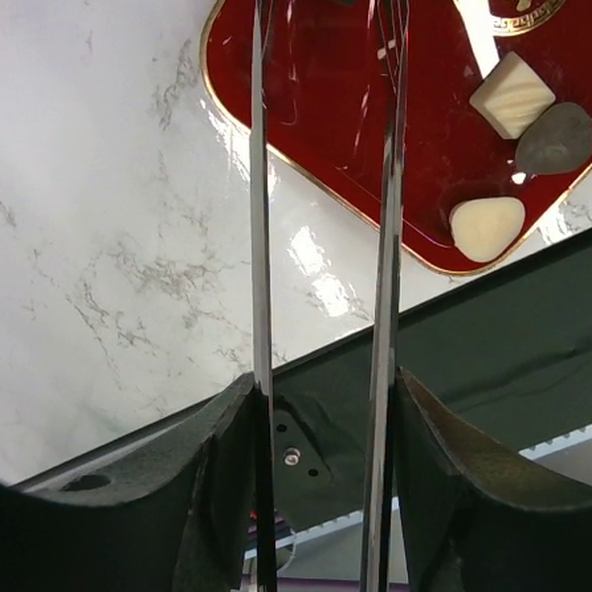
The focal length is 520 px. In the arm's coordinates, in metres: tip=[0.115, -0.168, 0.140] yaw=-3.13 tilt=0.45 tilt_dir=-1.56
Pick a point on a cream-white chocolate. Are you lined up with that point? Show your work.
Cream-white chocolate: at (511, 98)
Going straight down, the gripper lands at: (326, 248)
Offset right in the picture ≈ 0.079 m
Offset up in the picture ≈ 0.073 m
Picture right, in the arm's axes = (cos(yaw), sin(yaw)) = (cos(-3.13), sin(-3.13)) = (-1.000, -0.012)
Picture up, in the arm's axes = (-sin(yaw), cos(yaw)) = (0.012, -1.000)
Move = offset right × picture right + offset up × picture up = 0.079 × (-1.000, -0.012) + 0.073 × (0.012, -1.000) = (-0.078, -0.074) m
New position = tip + move = (0.115, -0.168) + (-0.078, -0.074) = (0.037, -0.242) m
Distance to move = √((-0.078)² + (-0.074)²) = 0.108 m
Lined up (within 0.02 m)? 0.108 ≥ 0.02, so no
